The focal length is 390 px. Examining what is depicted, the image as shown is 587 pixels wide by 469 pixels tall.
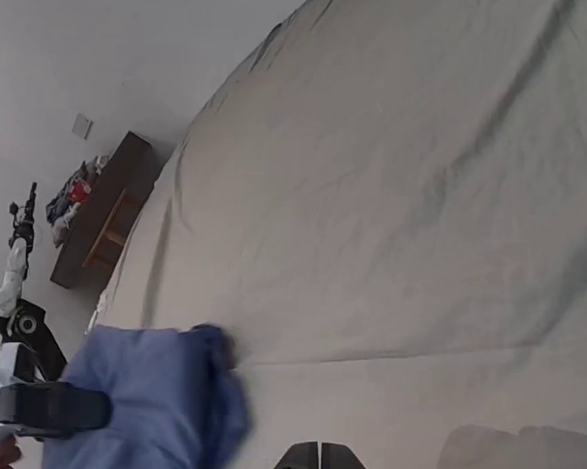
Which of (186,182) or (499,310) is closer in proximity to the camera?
(499,310)

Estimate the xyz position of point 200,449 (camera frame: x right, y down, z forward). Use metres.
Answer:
(-0.072, 0.156, 0.252)

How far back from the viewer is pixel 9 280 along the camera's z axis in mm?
1363

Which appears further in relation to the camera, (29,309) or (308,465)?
(29,309)

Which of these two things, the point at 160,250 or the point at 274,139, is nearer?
the point at 274,139

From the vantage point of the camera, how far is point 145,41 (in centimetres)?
143.2

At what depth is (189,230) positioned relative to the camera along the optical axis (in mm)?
658

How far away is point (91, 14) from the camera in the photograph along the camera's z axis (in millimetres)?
1342

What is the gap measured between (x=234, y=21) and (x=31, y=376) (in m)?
1.359

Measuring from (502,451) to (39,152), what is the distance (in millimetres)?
2654

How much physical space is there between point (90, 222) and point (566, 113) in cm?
178.3

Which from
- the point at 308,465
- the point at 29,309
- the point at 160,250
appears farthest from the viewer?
the point at 29,309

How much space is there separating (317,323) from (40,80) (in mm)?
2099

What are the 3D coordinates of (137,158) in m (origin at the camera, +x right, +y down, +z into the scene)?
(-0.784, -0.396, 1.849)

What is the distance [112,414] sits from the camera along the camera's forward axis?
0.305 meters

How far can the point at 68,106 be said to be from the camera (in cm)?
177.3

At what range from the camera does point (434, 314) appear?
0.186m

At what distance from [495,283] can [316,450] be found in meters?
0.120

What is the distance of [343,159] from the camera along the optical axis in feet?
1.172

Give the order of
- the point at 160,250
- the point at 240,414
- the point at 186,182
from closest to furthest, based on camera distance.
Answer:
the point at 240,414 < the point at 160,250 < the point at 186,182

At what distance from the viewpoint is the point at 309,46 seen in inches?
29.71

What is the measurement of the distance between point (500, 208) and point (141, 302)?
24.97 inches

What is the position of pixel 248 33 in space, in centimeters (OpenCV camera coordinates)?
(-17.8, -76.4, 135.3)
